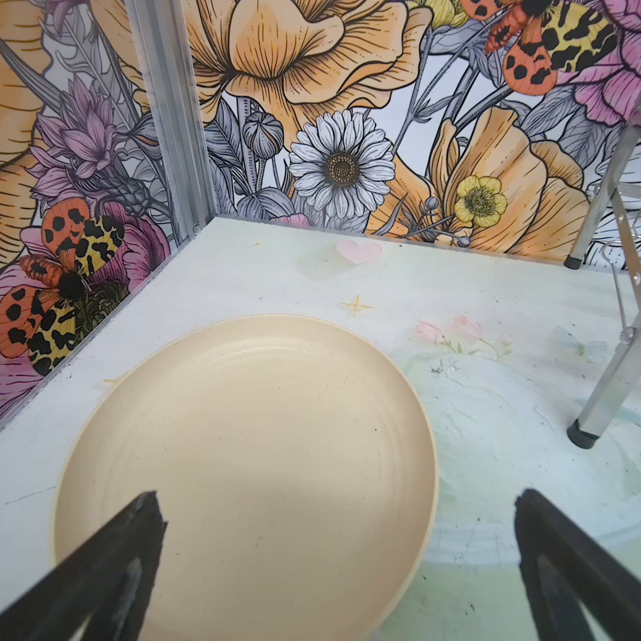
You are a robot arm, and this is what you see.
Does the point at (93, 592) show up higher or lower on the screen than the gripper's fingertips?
lower

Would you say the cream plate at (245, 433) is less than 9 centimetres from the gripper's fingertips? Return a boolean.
false

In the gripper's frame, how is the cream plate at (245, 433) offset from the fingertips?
5.9 centimetres left, 8.3 centimetres down and 11.3 centimetres forward

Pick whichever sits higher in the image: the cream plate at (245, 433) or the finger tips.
the cream plate at (245, 433)

